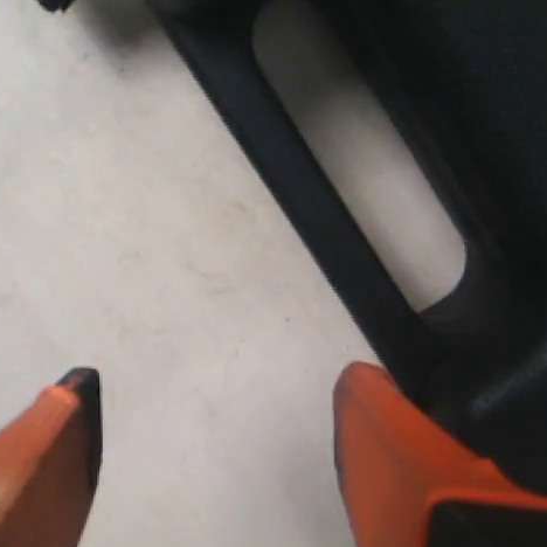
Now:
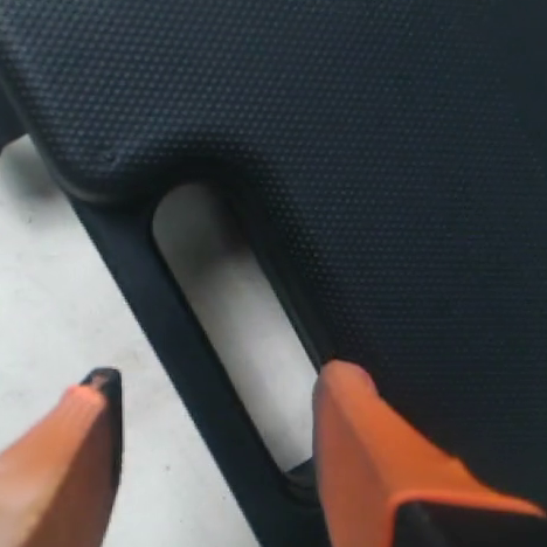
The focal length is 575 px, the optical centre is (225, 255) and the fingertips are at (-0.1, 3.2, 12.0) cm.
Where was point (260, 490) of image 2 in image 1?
[391, 323]
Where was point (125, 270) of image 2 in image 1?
[228, 98]
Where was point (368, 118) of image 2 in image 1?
out of view
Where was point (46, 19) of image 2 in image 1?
out of view
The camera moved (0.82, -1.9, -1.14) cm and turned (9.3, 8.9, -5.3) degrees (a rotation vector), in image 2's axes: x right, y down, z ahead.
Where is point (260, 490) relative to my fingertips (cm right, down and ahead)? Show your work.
Same point in image 1: (391, 323)
Lens distortion: small
Corrected for the turn = (391, 323) rotated by (-9.3, -8.9, 5.3) degrees = (290, 428)
Disparity in y = 428 - 490 = -62 px
Pixels from centre = 428 - 255 = 173 px
Depth = (focal length × move down - pixels from centre × move ahead) / disparity = (575 × (-1.9) - 173 × (-1.14)) / (-62) = (-1092.5 - (-197.22)) / (-62) = -895.28 / (-62) = 14.4 cm
Right of the camera = (x - centre x) × depth / focal length = (260 - 225) × 14.4 / 575 = 0.9 cm
Down from the camera = (y - centre y) × depth / focal length = (490 - 255) × 14.4 / 575 = 5.9 cm
From the fingertips = (right, down, depth) - fingertips = (0.9, 5.9, 14.4) - (-0.1, 3.2, 12.0) = (1.0, 2.7, 2.4) cm
If I closed now, would that point be between the fingertips? no
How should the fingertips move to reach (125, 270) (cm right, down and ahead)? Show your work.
Same point in image 1: (228, 98)
Lens distortion: small
Corrected for the turn = (228, 98) rotated by (-9.3, -8.9, 5.3) degrees = (149, 191)
Disparity in y = 191 - 270 = -79 px
Pixels from centre = 191 - 255 = -64 px
Depth = (focal length × move down - pixels from centre × move ahead) / disparity = (575 × (-1.9) - (-64) × (-1.14)) / (-79) = (-1092.5 - 72.96) / (-79) = -1165.46 / (-79) = 14.8 cm
Right of the camera = (x - centre x) × depth / focal length = (125 - 225) × 14.8 / 575 = -2.6 cm
Down from the camera = (y - centre y) × depth / focal length = (270 - 255) × 14.8 / 575 = 0.4 cm
From the fingertips = (right, down, depth) - fingertips = (-2.6, 0.4, 14.8) - (-0.1, 3.2, 12.0) = (-2.5, -2.8, 2.8) cm
If I closed now, would that point be between the fingertips? no
